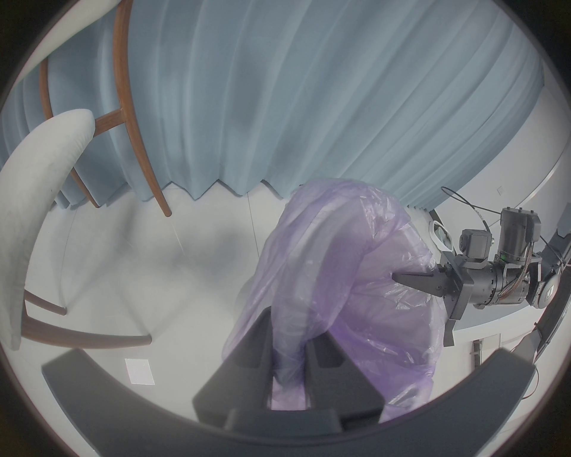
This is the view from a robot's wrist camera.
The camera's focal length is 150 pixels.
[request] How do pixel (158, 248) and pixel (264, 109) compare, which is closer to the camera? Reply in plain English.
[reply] Looks like pixel (264, 109).
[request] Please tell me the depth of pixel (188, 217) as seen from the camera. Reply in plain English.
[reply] 0.51 metres or so.
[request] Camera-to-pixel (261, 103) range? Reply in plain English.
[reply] It's about 0.30 metres away.
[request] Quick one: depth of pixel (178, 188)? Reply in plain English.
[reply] 0.55 metres.
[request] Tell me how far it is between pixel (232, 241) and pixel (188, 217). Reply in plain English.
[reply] It's about 0.19 metres.
